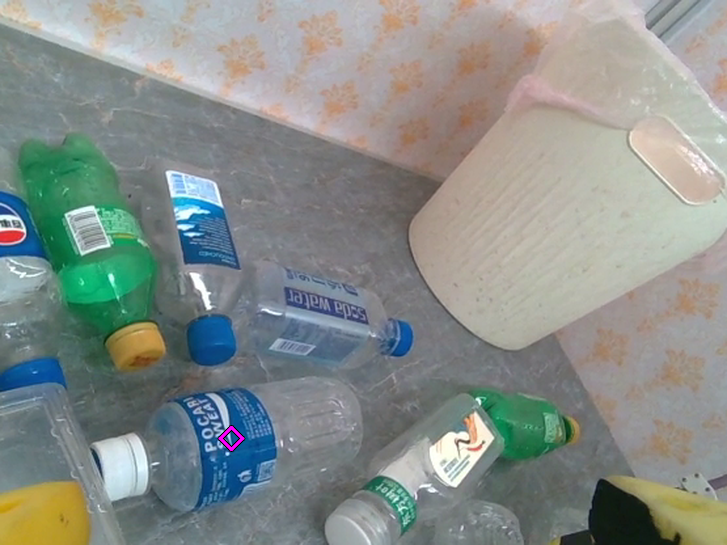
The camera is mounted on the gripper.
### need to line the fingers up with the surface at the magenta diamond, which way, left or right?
Left

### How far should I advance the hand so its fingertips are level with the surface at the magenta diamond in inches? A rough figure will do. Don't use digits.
Six inches

